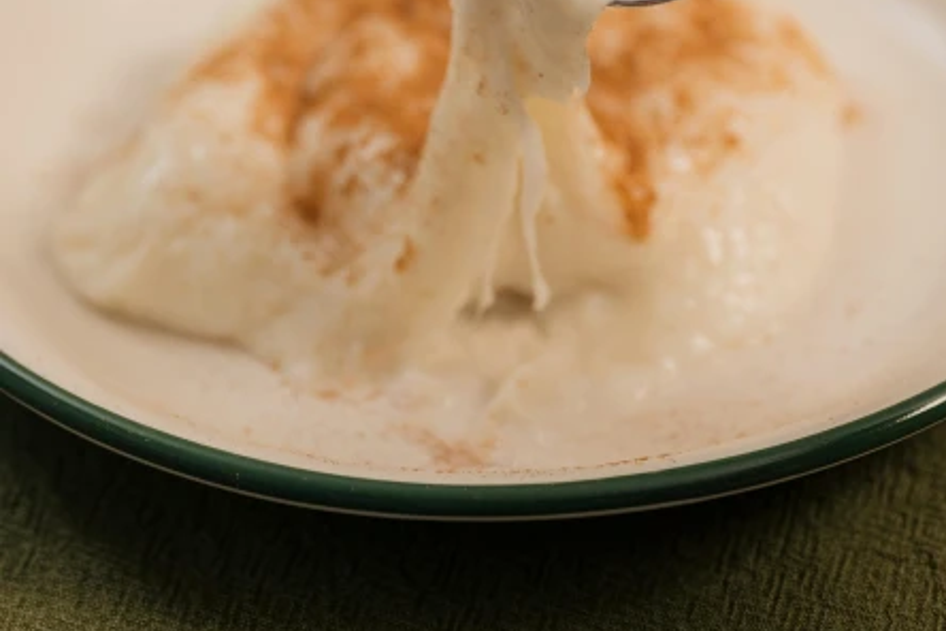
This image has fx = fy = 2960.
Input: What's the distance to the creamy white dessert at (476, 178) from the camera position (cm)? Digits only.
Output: 50.4
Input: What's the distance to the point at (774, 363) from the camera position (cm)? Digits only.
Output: 50.8
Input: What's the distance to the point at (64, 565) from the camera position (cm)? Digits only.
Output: 49.9
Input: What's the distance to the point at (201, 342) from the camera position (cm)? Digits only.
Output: 52.1
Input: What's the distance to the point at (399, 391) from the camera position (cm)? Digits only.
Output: 50.8
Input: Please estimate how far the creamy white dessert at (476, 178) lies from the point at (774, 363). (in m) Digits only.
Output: 0.060
